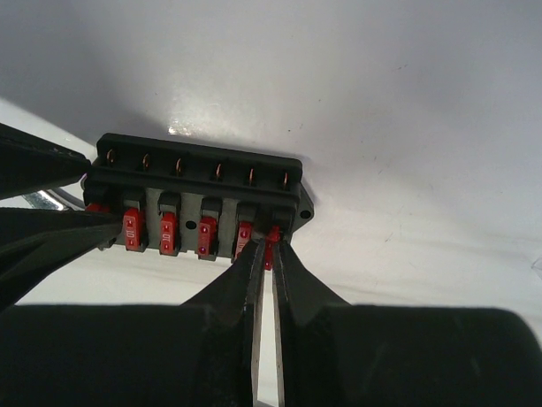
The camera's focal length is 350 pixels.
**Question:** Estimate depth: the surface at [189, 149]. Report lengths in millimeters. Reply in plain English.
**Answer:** Roughly 153 millimeters from the viewpoint.

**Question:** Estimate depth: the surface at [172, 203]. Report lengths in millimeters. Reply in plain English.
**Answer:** Roughly 141 millimeters from the viewpoint.

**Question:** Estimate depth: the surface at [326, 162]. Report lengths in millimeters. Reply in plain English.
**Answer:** Roughly 162 millimeters from the viewpoint.

